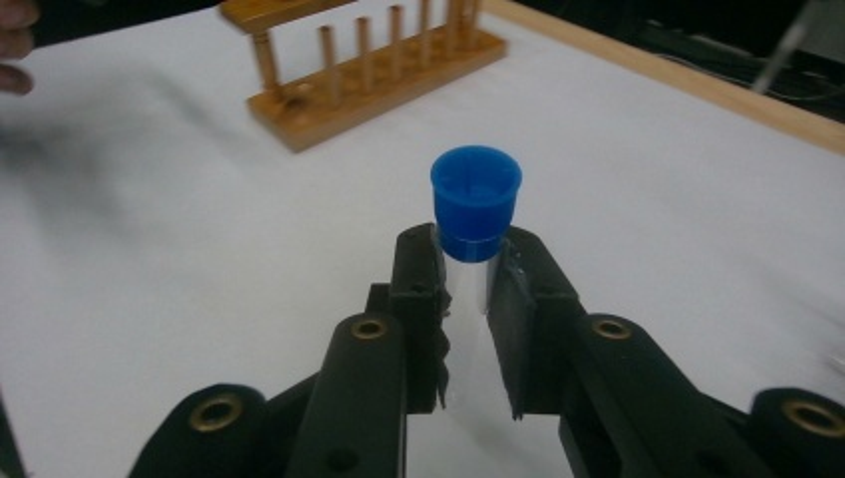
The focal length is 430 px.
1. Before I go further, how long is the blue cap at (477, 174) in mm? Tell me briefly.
The longest visible dimension of the blue cap at (477, 174) is 21 millimeters.
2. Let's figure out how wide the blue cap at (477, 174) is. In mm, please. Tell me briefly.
The blue cap at (477, 174) is roughly 13 millimeters across.
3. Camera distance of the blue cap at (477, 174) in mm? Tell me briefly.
Measured from the camera, the blue cap at (477, 174) is 73 millimeters away.
